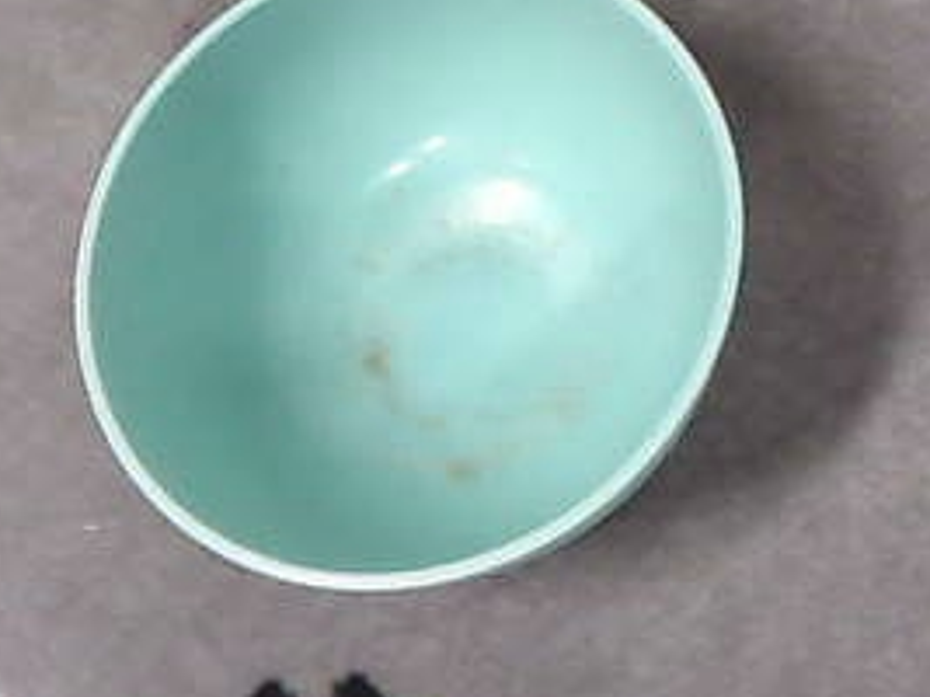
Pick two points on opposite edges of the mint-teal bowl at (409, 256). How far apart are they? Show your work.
Physical size ≈ 12.0 cm
Edge pixels: (74, 263), (743, 263)
Size in pixels = 743 − 74 = 669 px
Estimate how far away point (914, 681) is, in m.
0.276
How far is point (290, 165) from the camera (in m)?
0.320
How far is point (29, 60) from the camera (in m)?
0.380
